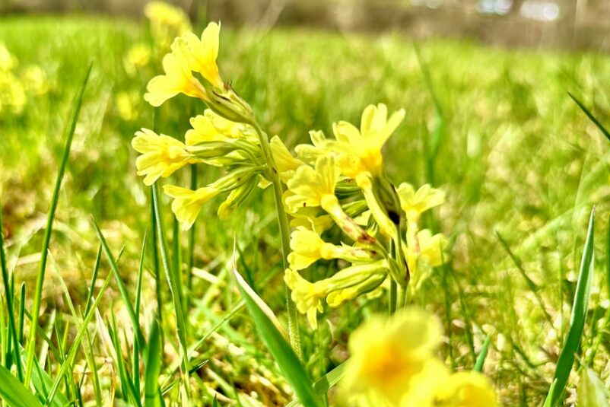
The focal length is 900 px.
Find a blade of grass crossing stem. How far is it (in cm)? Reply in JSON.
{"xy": [53, 212], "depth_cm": 28.8}
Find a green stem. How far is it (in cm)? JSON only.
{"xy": [281, 235], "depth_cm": 28.7}
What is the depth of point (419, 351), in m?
0.197
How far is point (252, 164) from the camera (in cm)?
27.7
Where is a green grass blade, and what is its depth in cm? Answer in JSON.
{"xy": [281, 350], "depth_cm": 22.9}
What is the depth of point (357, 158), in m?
0.248
